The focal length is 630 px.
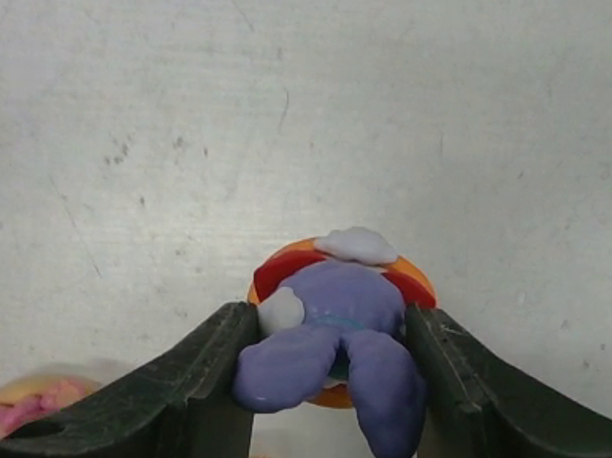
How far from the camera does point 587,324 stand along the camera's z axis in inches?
9.82

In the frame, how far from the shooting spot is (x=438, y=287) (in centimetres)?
25.3

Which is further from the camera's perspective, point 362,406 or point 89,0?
point 89,0

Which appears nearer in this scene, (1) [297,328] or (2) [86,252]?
(1) [297,328]

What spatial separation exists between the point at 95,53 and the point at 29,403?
14.5 cm

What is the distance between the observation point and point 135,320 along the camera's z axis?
255 millimetres

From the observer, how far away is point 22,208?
26.2cm

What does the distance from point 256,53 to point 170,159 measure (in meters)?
0.06

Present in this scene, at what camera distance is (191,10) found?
0.27 metres

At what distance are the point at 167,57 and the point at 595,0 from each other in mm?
190

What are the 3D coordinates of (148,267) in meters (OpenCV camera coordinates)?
(-0.064, 0.015, 0.258)

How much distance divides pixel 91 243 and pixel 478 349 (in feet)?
0.63

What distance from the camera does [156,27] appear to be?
0.888 feet

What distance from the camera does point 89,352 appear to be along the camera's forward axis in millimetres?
254

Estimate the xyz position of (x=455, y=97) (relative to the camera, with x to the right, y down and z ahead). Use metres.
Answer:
(0.064, -0.056, 0.263)

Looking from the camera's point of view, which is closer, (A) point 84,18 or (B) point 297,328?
(B) point 297,328

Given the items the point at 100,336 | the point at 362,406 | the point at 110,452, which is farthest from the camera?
the point at 100,336

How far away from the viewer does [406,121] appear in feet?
0.86

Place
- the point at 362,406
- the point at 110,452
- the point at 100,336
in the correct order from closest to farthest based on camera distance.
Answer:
the point at 110,452
the point at 362,406
the point at 100,336

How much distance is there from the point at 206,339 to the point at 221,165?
0.15 m

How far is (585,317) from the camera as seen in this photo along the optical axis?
25.0cm

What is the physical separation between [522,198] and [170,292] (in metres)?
0.15

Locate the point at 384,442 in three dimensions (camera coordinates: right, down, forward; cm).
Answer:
(1.4, 3.7, 10.8)
